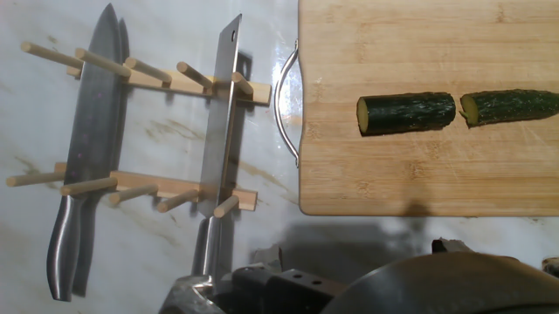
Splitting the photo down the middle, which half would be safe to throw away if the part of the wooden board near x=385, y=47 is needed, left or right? left
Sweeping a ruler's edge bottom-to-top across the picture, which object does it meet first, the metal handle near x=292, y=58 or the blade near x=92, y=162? the blade
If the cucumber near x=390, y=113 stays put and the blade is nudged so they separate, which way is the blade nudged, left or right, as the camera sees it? left
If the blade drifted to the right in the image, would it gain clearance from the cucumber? no
